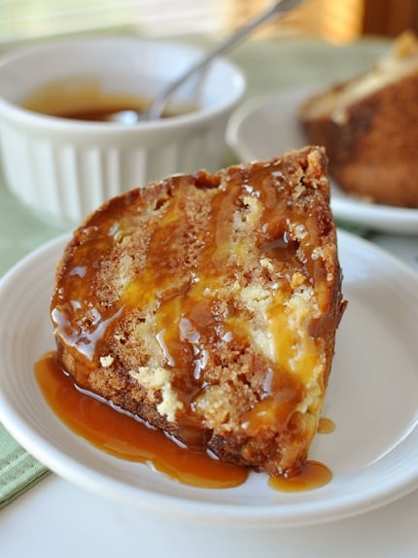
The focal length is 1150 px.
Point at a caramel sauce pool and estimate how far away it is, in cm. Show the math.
Pixel: (149, 439)
Opposite edges: (38, 384), (318, 486)
Apparent size = √((318 − 38)² + (486 − 384)²) = 298 px
Physical size ≈ 9.0 cm
Distance = focal length × physical size / apparent size = 1150 × 9.0 / 298 = 34.7 cm
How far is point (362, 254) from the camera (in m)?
0.437
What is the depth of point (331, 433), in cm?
35.9
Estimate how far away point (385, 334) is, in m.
0.405
